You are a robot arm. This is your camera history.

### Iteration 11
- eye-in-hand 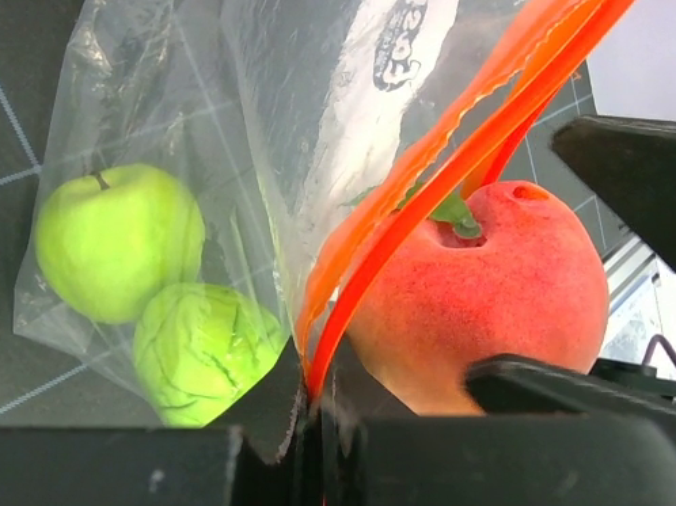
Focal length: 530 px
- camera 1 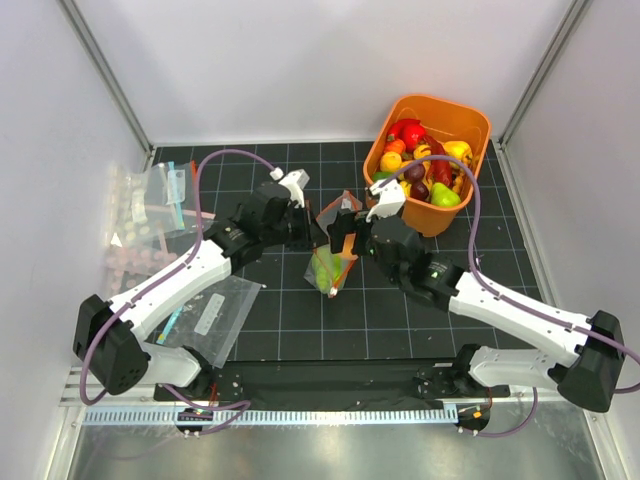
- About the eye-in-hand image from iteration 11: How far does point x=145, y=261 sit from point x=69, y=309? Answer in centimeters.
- 5.6 cm or so.

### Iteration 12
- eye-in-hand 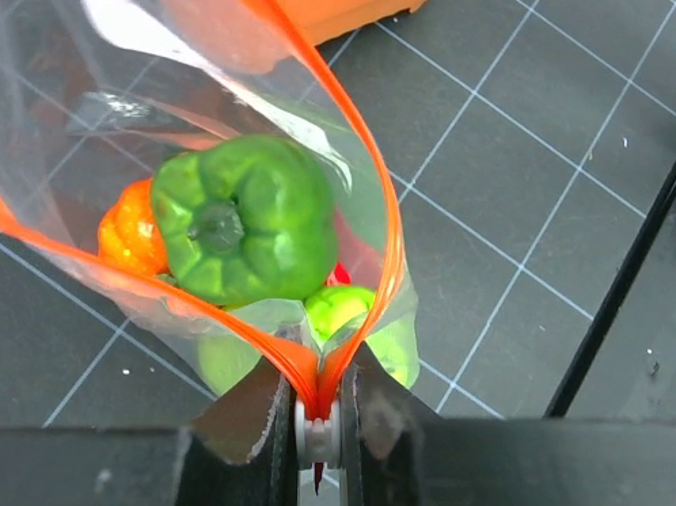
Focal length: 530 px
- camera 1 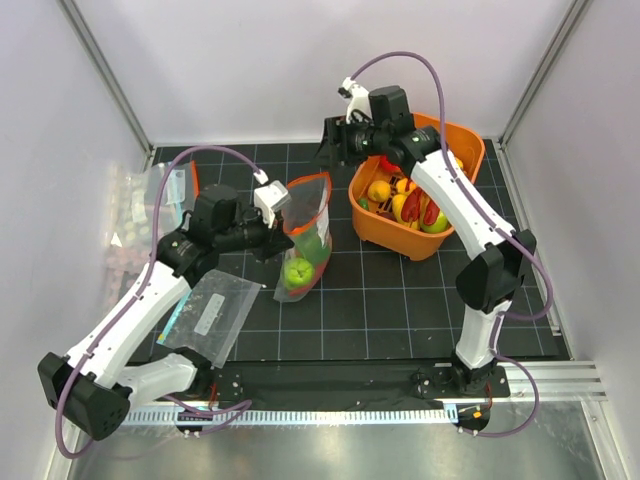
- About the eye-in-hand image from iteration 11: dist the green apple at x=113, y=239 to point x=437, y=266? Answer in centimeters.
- Looks like 20.0 cm.
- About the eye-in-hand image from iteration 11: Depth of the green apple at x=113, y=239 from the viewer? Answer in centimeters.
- Depth: 27.2 cm.
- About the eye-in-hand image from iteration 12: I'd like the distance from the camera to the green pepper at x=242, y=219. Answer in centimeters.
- Close to 19.2 cm.
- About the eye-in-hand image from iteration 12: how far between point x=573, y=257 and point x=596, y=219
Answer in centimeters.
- roughly 4.1 cm
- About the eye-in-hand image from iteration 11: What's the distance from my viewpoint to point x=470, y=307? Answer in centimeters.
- Approximately 12.2 cm.
